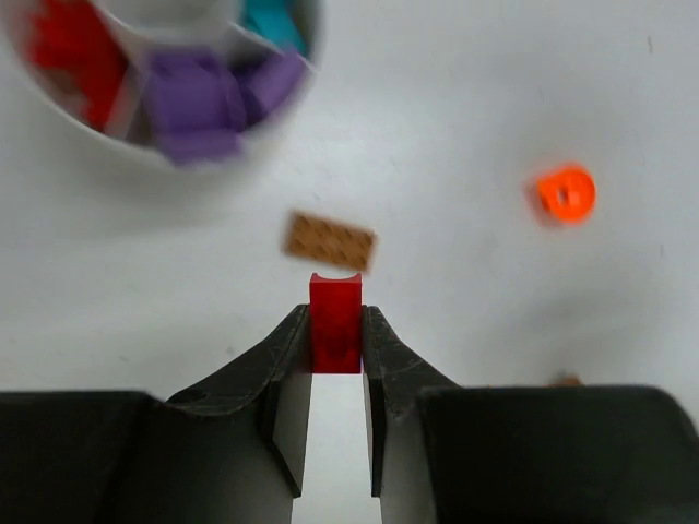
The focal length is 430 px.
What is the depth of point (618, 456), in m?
0.030
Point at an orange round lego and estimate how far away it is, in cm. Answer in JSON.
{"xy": [566, 191], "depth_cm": 35.3}
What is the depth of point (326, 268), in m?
0.319
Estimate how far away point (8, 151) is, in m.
0.263
